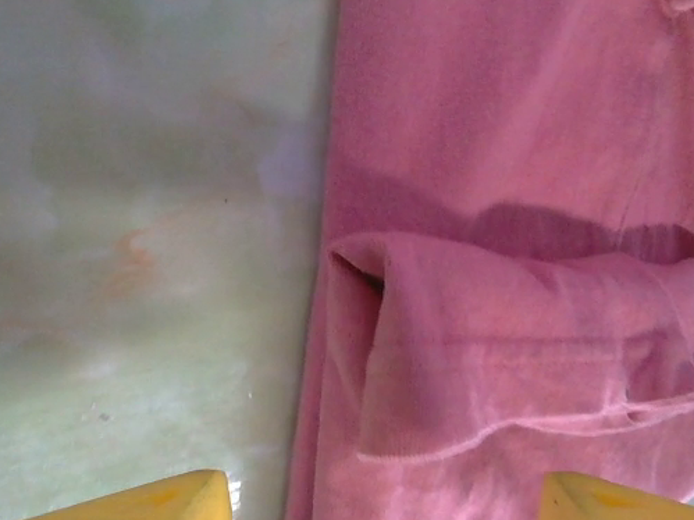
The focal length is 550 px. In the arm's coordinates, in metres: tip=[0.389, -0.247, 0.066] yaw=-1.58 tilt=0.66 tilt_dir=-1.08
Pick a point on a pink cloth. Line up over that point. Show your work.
Pink cloth: pixel (558, 289)
Where the gripper would land: (269, 376)
Error right in the image ≈ 0.070 m
Error up in the image ≈ 0.020 m
Image right, in the arm's axes = (cos(yaw), sin(yaw)) = (cos(-1.58), sin(-1.58)) = (-0.009, -1.000)
Image up, in the arm's axes = (-sin(yaw), cos(yaw)) = (1.000, -0.009)
Move = error right × image right + error up × image up = 0.070 × (-0.009, -1.000) + 0.020 × (1.000, -0.009) = (0.019, -0.070) m
New position = tip + move = (0.389, -0.247) + (0.019, -0.070) = (0.408, -0.317) m
Distance to move = √(0.019² + (-0.070)²) = 0.073 m
Lined up to begin with (within 0.02 m)? 0.073 ≥ 0.02, so no
